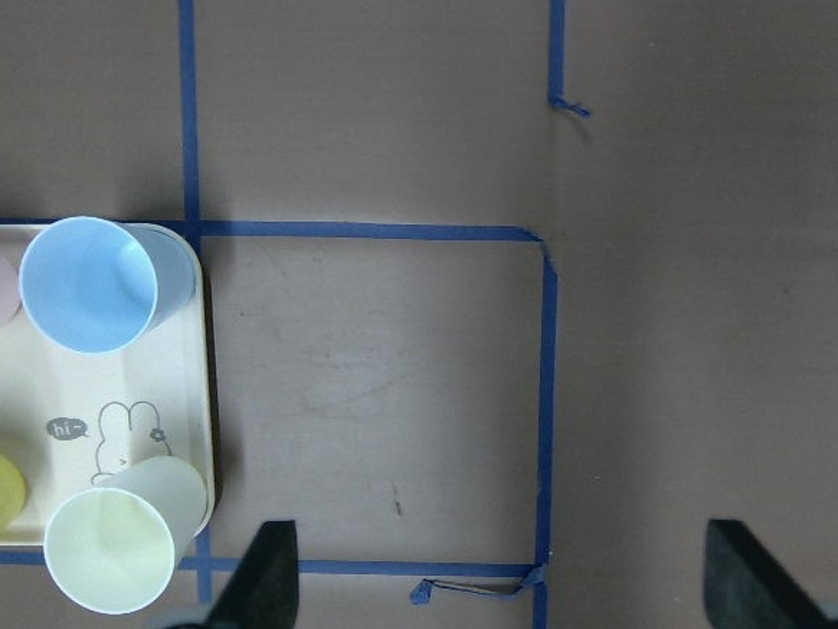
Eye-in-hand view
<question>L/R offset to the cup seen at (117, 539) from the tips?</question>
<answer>Something like 0.223 m left.</answer>
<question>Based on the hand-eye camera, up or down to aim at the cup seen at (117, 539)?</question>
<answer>Looks like down.</answer>
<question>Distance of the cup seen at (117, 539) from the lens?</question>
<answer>Maybe 0.412 m.</answer>
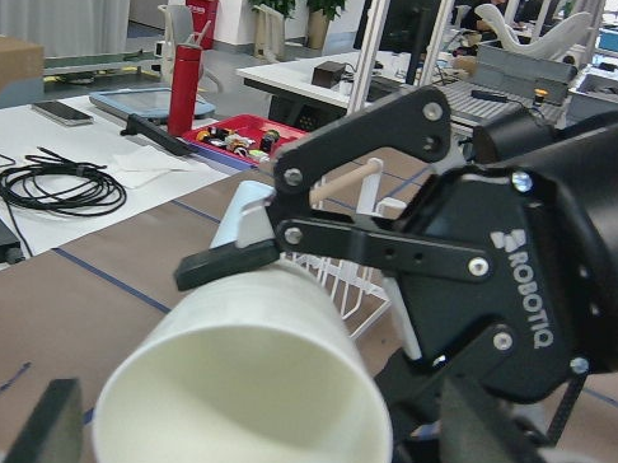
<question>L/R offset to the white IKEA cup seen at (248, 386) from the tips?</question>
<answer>Something like 0.004 m left.</answer>
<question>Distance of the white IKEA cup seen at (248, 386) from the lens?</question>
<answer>Maybe 0.196 m.</answer>
